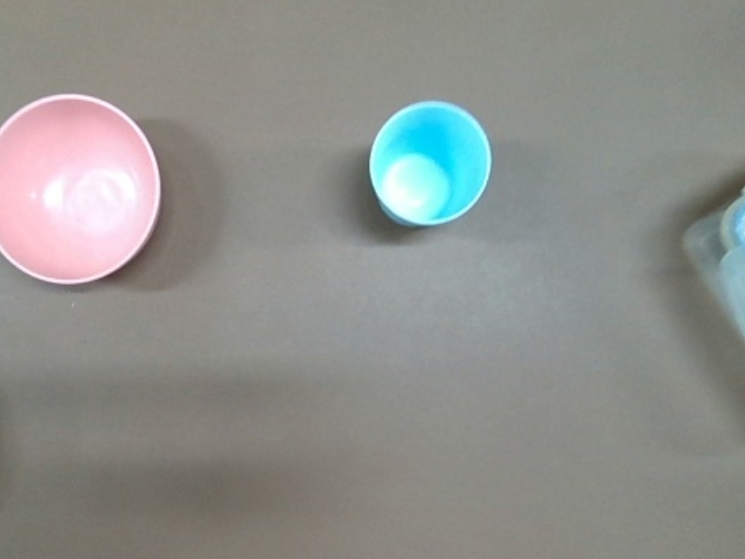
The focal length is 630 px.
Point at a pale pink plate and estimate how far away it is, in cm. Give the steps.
Pixel: (69, 192)
Edges: (69, 95), (69, 283)
Span in pixels = 283 - 95 = 188 px
Physical span ≈ 13.6 cm
Distance = focal length * physical span / span in pixels = 630 * 13.6 / 188 = 45.6 cm
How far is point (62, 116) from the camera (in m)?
0.468
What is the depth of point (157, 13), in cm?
49.1
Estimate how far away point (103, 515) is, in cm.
50.6
